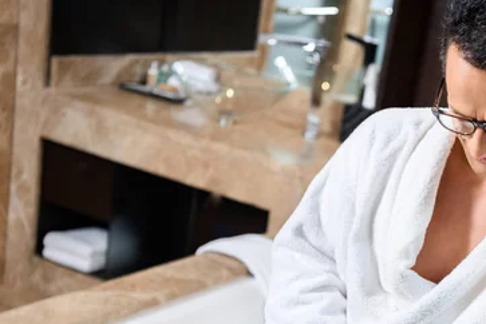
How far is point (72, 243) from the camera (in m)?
3.141
